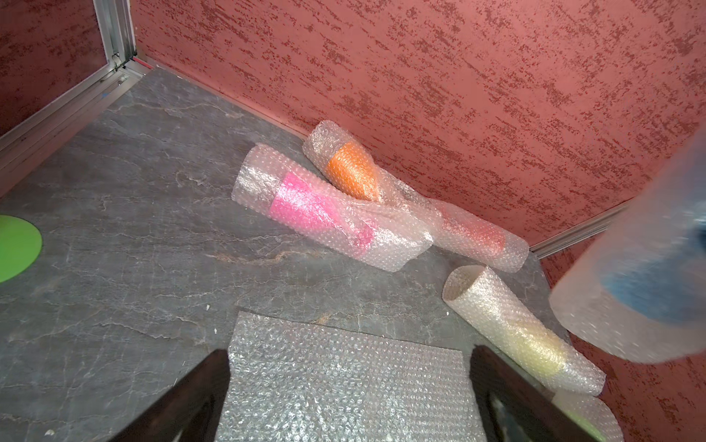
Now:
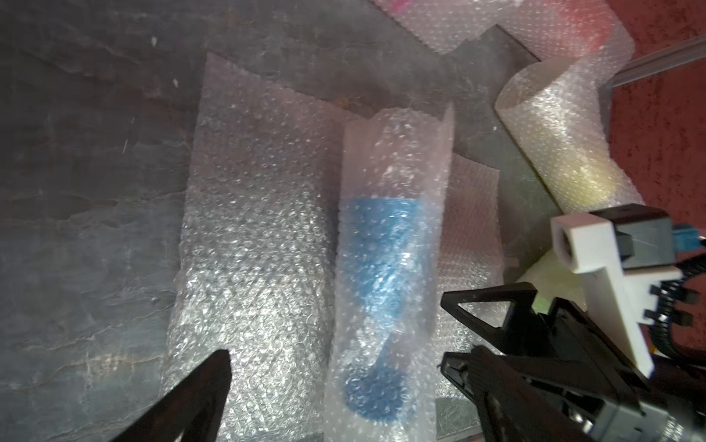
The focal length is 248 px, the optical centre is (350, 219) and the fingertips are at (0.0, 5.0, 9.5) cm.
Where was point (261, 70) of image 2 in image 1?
[270, 310]
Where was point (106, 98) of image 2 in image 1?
[171, 351]
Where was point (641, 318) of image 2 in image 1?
out of view
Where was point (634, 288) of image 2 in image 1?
out of view
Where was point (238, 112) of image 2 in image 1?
[252, 346]
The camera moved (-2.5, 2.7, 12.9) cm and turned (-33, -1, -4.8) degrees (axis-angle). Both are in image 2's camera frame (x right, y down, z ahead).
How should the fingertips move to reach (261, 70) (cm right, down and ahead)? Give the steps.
In image 1: (270, 310)
Lens distortion: small, but non-square pixels can throw off triangulation
Depth ≈ 22.0 cm
Right of the camera ≈ -7.9 cm
Down from the camera ≈ -12.3 cm
From the fingertips = (right, down, depth) - fingertips = (-7.9, -12.3, 22.0) - (0.0, 5.0, 9.5) = (-7.9, -17.3, 12.5) cm
Between the fingers? no
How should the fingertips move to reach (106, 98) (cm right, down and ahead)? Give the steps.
In image 1: (171, 351)
Lens distortion: small, but non-square pixels can throw off triangulation
Depth ≈ 17.2 cm
Right of the camera ≈ -17.0 cm
Down from the camera ≈ -7.8 cm
From the fingertips = (right, down, depth) - fingertips = (-17.0, -7.8, 17.2) - (0.0, 5.0, 9.5) = (-17.0, -12.8, 7.7) cm
Between the fingers? no
